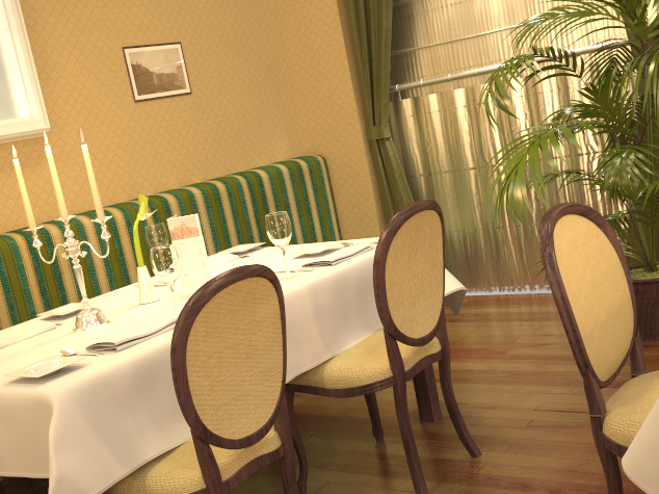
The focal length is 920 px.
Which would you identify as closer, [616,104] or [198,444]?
[198,444]

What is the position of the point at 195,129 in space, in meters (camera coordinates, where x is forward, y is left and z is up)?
(5.30, 0.77, 0.67)

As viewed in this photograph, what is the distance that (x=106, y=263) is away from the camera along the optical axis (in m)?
4.50

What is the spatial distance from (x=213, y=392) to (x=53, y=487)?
0.44 metres

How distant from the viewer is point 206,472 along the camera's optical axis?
2.32 metres

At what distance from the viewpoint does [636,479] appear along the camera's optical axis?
68.1 inches

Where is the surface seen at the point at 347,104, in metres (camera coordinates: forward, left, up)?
(5.78, -0.11, 0.89)

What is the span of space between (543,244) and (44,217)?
2.97 m

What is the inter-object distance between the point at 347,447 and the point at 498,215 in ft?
7.79

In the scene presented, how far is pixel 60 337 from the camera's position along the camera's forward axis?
2.92 m

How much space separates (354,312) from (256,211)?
227 centimetres

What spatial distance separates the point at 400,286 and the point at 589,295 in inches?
32.1

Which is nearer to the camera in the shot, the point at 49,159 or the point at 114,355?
the point at 114,355

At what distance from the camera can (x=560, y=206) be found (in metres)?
2.30

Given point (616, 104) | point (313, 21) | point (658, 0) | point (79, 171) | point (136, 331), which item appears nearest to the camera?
point (136, 331)

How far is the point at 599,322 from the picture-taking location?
2.24 m

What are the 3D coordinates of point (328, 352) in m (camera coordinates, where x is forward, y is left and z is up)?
(3.07, 0.00, -0.35)

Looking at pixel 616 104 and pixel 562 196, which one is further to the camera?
pixel 562 196

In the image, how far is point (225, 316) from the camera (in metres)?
2.32

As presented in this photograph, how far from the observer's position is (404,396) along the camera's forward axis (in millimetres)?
2986

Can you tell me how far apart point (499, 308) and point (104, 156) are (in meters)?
2.34

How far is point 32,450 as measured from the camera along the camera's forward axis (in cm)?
237

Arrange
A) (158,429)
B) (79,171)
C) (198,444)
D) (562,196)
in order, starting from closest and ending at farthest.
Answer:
(198,444), (158,429), (79,171), (562,196)
